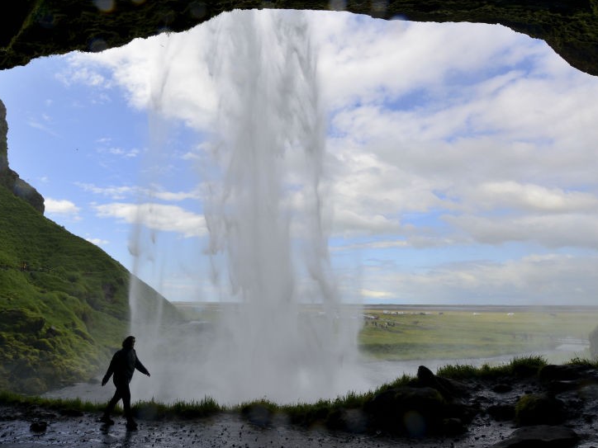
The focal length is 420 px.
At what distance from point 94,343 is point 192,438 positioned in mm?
39708

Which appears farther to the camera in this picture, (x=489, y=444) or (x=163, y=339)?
(x=163, y=339)

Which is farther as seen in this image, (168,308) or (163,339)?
(168,308)

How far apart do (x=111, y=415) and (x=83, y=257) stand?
2128 inches

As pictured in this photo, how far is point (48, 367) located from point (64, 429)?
29.4m

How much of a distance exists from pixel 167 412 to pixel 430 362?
40.6 metres

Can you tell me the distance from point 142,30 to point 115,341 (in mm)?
43676

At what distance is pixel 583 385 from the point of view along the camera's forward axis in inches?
426

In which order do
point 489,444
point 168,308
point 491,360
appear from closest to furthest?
point 489,444
point 491,360
point 168,308

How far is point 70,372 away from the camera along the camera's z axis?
36.9 m

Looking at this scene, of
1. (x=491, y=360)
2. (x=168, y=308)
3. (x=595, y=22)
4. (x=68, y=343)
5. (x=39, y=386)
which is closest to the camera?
(x=595, y=22)

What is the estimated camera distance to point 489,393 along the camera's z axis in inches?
479

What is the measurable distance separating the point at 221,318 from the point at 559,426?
1509 inches

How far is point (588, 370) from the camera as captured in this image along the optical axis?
1206cm

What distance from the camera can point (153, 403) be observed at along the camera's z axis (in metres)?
12.7

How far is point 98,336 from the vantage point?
47.8m

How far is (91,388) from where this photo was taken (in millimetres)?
33857

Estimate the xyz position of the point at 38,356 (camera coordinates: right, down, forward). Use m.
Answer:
(-21.68, 11.00, 36.39)

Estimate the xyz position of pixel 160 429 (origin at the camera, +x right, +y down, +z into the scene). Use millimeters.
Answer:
(-3510, 5209, 11143)

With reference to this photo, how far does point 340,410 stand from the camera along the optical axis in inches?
452

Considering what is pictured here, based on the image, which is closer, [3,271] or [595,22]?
[595,22]

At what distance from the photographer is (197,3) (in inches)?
465

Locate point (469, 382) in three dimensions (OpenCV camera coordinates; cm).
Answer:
(524, 483, 1315)
